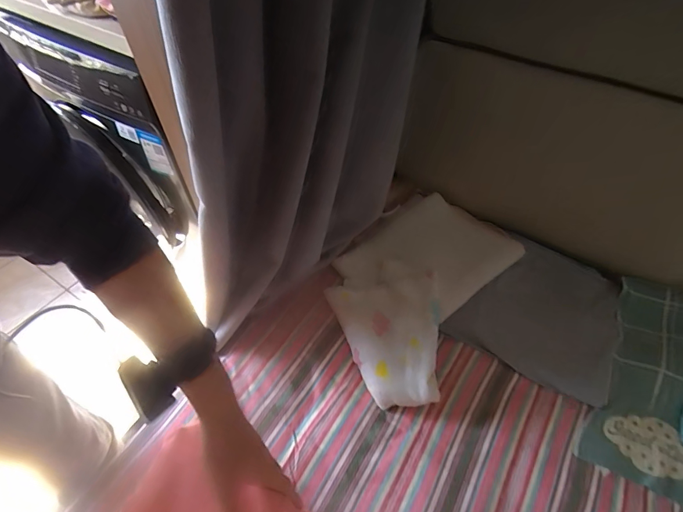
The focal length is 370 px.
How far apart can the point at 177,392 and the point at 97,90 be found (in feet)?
2.237

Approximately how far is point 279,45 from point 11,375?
0.556 meters

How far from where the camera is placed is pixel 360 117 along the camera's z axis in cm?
80.0

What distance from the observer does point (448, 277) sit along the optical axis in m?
0.764

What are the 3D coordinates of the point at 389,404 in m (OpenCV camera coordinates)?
(0.085, 0.262, 0.660)

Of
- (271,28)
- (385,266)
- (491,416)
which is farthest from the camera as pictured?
(385,266)

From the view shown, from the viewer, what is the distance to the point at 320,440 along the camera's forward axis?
24.86 inches

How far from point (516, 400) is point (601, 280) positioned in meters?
0.338

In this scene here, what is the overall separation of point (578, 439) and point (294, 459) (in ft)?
1.589

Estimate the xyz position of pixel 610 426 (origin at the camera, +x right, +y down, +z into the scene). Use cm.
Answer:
(46.3, 29.4, 64.4)

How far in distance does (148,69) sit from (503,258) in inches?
29.67

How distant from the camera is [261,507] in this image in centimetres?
40.8

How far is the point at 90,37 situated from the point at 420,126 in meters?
0.645

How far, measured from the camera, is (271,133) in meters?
0.572

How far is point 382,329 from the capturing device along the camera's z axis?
0.705 metres

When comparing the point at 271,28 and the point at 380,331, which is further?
the point at 380,331

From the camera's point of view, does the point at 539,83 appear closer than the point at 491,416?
Yes

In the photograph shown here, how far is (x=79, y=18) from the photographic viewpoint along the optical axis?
68.6 cm

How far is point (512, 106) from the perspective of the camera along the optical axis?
2.170 ft

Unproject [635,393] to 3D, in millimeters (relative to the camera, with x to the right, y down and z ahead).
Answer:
(521, 245, 663)

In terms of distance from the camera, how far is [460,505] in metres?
0.575

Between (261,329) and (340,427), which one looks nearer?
(340,427)

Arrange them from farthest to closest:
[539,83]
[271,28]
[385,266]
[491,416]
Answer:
[385,266] > [491,416] > [539,83] > [271,28]
